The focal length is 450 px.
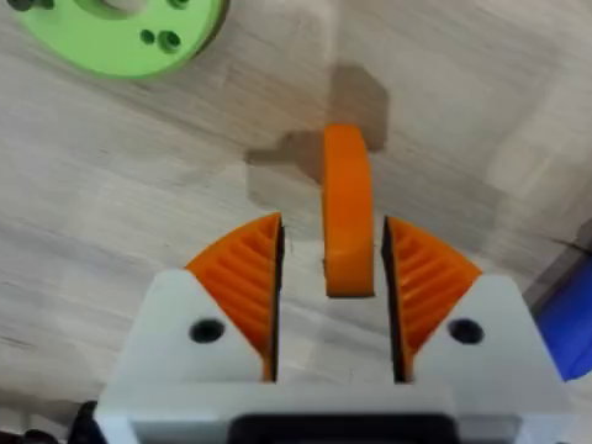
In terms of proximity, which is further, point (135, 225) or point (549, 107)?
point (135, 225)

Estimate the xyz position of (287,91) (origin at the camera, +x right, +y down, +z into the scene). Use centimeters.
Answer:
(-0.4, -6.7, 23.2)

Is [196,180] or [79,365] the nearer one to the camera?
[196,180]

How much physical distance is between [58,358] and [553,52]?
1.222 ft

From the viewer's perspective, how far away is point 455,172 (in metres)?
0.255

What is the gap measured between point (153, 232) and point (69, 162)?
0.059 metres

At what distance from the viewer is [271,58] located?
22.3 cm

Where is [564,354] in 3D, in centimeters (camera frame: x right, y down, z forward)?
(17.2, 8.5, 27.8)

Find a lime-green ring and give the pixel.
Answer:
(116,31)

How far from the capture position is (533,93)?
0.229m

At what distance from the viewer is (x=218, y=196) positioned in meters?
0.265

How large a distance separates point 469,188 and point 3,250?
283 millimetres

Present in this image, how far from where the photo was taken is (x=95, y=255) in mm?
289

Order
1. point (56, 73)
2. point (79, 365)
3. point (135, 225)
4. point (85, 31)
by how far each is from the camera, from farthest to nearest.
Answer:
point (79, 365) → point (135, 225) → point (56, 73) → point (85, 31)

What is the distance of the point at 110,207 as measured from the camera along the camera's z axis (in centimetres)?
27.0

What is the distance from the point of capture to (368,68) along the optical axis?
224 mm

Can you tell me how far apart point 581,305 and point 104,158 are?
0.970 feet

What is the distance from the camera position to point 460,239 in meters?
0.280
